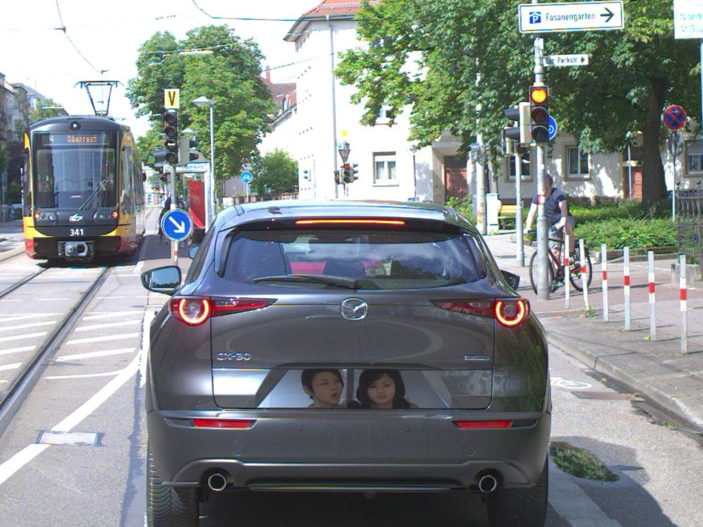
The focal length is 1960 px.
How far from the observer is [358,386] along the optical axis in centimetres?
827

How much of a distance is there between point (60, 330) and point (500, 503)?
14.1m

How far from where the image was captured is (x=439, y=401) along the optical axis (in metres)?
8.19

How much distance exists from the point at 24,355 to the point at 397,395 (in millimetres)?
11452

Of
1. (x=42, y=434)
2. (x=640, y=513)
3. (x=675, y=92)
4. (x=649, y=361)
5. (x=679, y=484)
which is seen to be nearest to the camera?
(x=640, y=513)

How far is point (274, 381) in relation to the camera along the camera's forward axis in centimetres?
811

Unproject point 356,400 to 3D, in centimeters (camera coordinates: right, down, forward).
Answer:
(2, 57, 826)

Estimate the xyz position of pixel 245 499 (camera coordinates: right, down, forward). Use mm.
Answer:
(-443, 982, 8207)

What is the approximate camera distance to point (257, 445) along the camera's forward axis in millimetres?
8087

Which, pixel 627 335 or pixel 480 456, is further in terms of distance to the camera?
pixel 627 335

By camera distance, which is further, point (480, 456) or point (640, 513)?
point (640, 513)

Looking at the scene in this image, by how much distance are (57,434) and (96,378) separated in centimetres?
373

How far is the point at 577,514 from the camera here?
991cm

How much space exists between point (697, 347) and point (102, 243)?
89.1 feet

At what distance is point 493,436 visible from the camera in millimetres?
8169

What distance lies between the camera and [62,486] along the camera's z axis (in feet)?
34.6

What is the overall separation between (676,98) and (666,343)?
30.4 m

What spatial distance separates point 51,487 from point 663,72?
123ft

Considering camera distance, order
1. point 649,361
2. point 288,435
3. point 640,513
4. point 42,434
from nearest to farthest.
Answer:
point 288,435 < point 640,513 < point 42,434 < point 649,361

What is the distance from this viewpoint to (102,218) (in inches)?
1734

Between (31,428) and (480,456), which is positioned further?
(31,428)

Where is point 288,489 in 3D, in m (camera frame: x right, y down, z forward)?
(-0.26, 0.93, 8.12)

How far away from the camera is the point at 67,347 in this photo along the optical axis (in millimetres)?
19748
